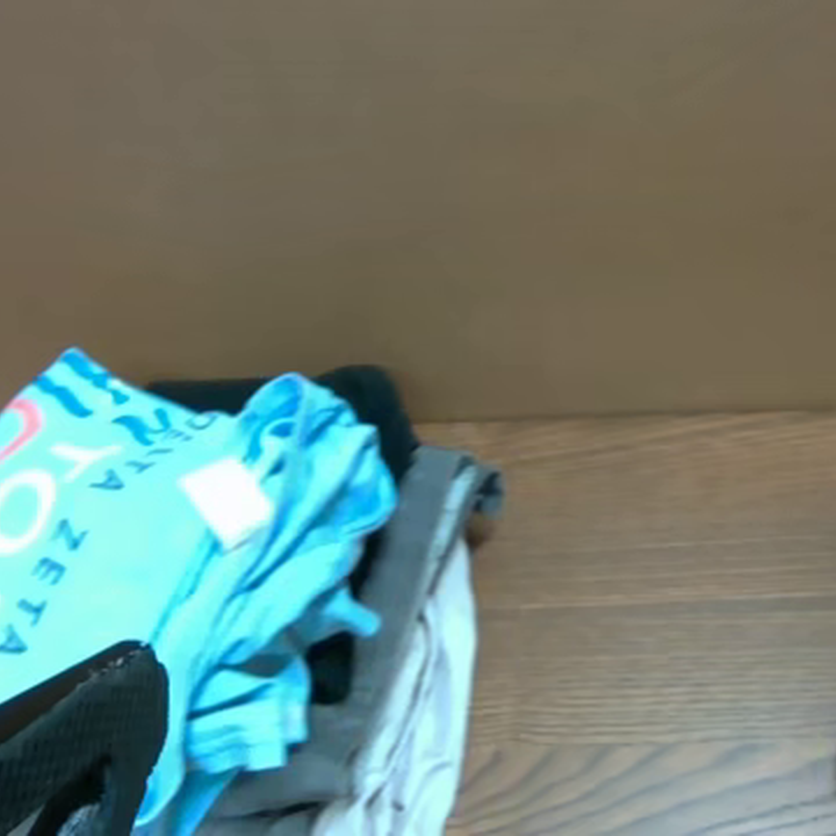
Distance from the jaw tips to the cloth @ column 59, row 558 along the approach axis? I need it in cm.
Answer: 19.0 cm
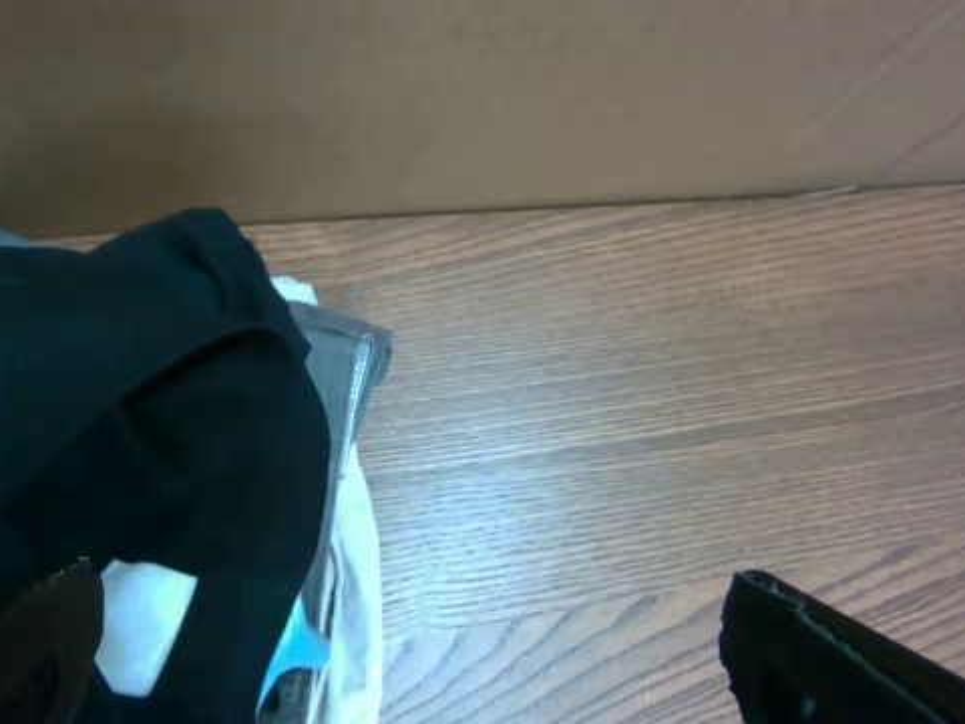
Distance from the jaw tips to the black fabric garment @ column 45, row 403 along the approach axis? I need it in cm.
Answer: 6.7 cm
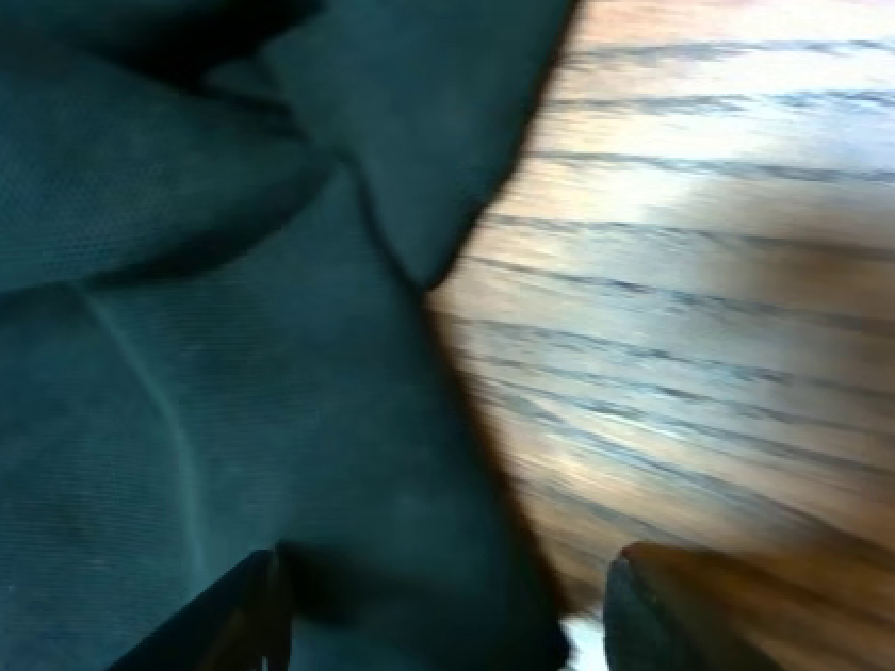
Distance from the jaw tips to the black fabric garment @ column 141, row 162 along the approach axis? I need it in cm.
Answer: 2.0 cm
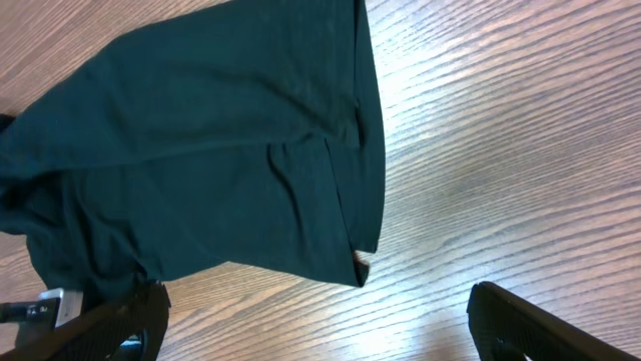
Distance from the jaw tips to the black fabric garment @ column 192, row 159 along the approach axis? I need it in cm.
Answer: 26.5 cm
